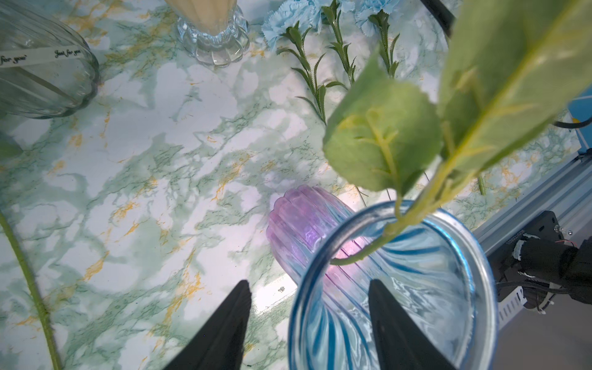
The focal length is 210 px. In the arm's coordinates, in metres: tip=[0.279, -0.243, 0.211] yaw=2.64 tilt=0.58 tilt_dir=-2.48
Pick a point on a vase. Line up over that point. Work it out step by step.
Vase: pixel (453, 270)
Where the gripper would land: (306, 290)
Offset right in the image ≈ 0.085 m
Offset up in the image ≈ 0.000 m
Image right, in the arm's axes = (cos(yaw), sin(yaw)) = (cos(2.64), sin(2.64)) = (-0.877, 0.481)
Image up, in the arm's axes = (-sin(yaw), cos(yaw)) = (-0.481, -0.877)
Move = offset right * image right + offset up * image up = 0.085 * (-0.877, 0.481) + 0.000 * (-0.481, -0.877) = (-0.075, 0.041) m
New position = tip + move = (0.279, -0.243) + (-0.075, 0.041) = (0.204, -0.202) m
Distance to move = sqrt((-0.075)^2 + 0.041^2) = 0.085 m
Lined up before moving (within 0.02 m)? 0.085 >= 0.02, so no
